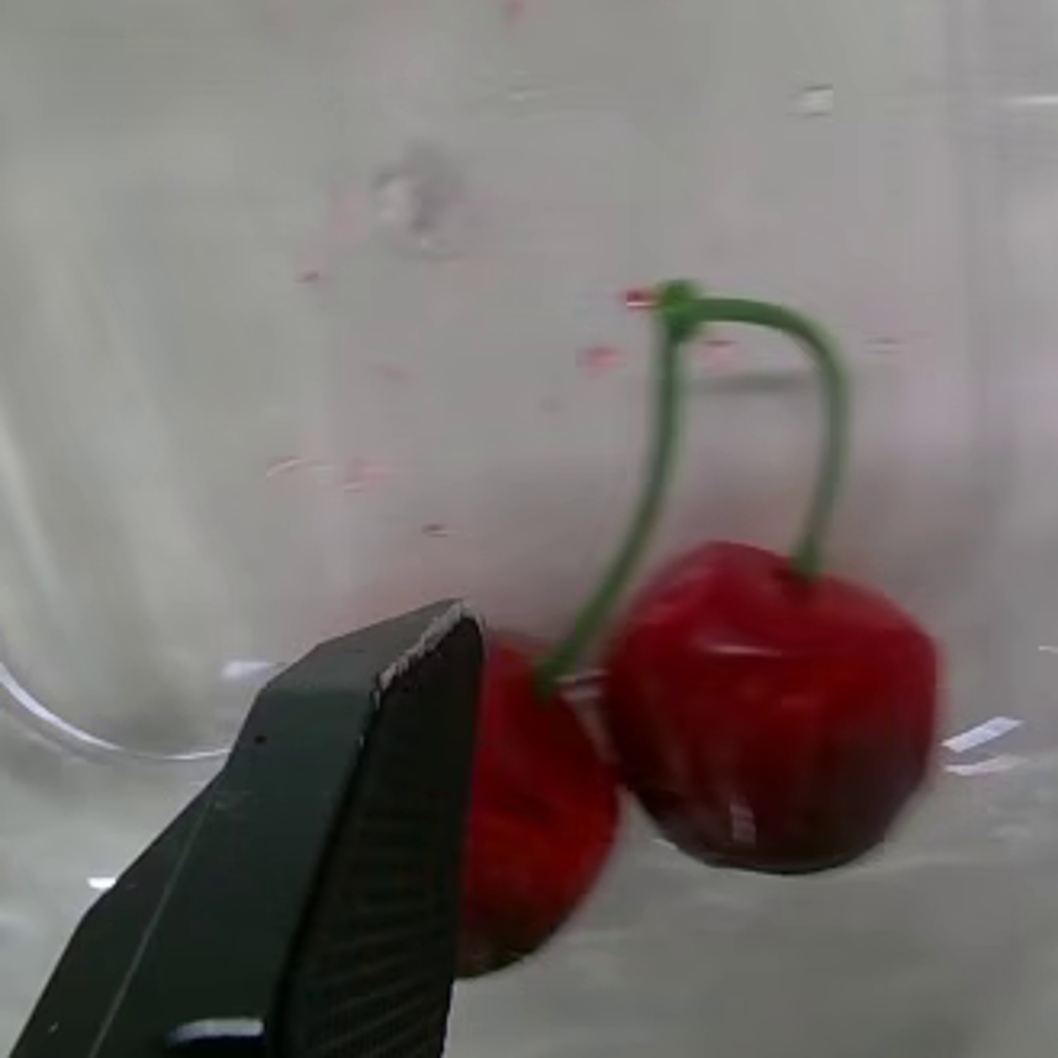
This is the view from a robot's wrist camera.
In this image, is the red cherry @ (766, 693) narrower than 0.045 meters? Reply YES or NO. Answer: YES
